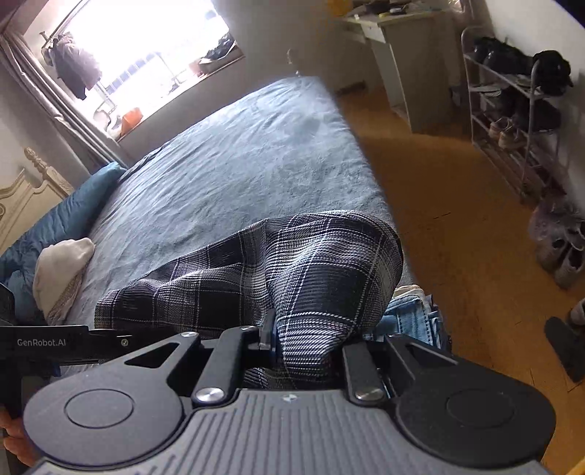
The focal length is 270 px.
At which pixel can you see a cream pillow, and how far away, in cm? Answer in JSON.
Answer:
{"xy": [59, 270], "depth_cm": 91.9}

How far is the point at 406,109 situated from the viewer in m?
1.308

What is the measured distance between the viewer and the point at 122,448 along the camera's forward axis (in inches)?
1.35

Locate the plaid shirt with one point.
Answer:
(293,278)

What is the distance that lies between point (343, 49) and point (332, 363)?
81.43 inches

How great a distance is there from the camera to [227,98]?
71.05 inches

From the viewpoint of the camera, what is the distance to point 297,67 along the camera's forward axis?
118.1 cm

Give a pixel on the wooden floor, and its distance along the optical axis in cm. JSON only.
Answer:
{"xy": [457, 219], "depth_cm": 93.5}

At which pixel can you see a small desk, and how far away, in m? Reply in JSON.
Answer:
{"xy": [406, 55], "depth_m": 0.965}

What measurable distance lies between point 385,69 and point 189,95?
4.740 ft

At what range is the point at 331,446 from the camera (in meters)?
0.042

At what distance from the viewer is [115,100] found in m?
2.016

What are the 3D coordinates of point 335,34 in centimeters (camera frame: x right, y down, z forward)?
(30.2, -148.6, 140.7)

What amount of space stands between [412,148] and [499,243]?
2.274 feet

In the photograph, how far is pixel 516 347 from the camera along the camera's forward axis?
1.983 feet

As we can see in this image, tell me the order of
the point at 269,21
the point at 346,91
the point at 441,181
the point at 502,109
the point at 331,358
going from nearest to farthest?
the point at 331,358
the point at 502,109
the point at 441,181
the point at 269,21
the point at 346,91

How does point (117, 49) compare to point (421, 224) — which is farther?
point (117, 49)

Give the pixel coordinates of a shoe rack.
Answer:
[519,110]

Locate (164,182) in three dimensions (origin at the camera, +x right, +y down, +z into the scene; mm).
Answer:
(-533, -295, 1039)

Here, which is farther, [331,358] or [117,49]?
[117,49]

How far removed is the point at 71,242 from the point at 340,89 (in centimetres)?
201.4

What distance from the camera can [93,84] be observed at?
165.0 centimetres
